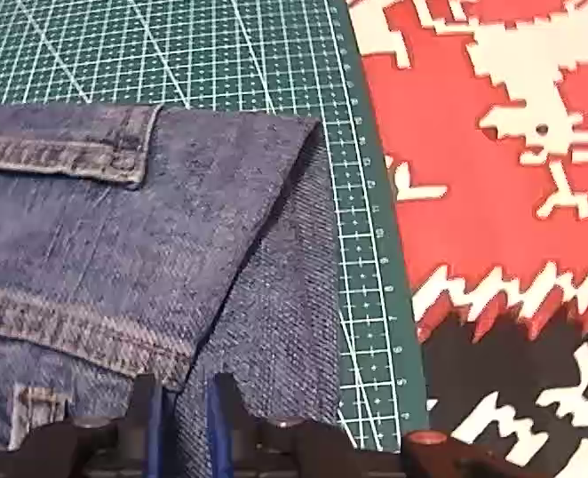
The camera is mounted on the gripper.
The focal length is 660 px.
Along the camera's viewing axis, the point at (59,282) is 0.174m out.
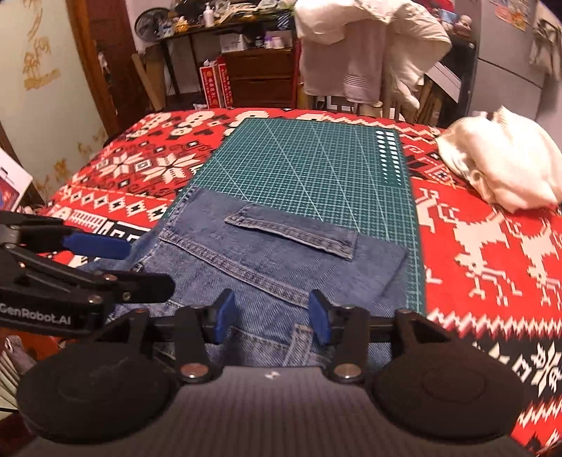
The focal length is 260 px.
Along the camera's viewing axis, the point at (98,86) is 1.221m out.
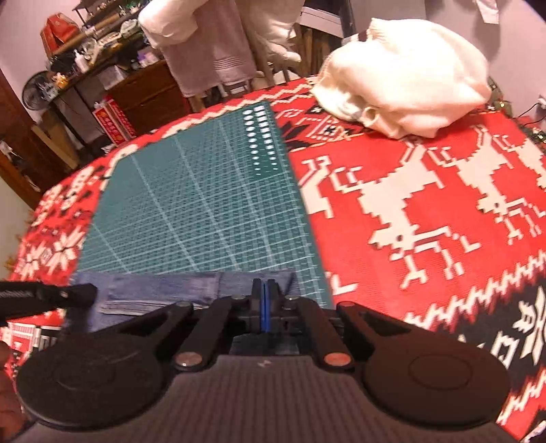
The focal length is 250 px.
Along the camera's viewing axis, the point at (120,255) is 0.261m out.
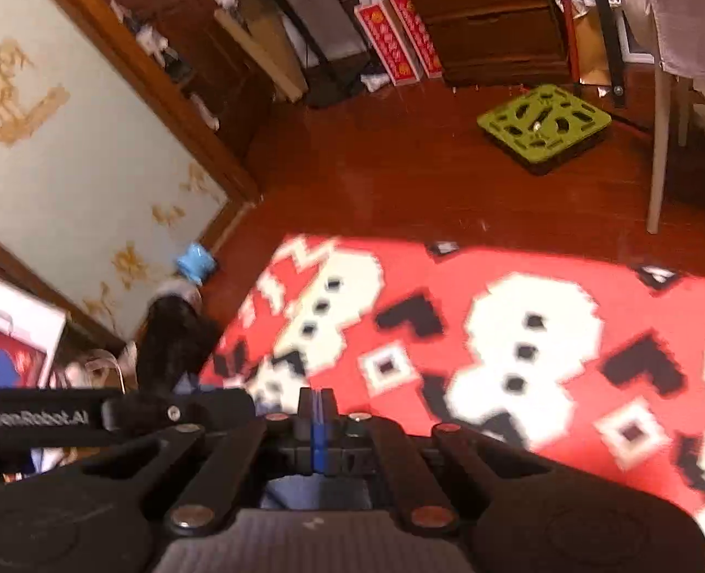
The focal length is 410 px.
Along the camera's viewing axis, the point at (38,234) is 0.933m out.
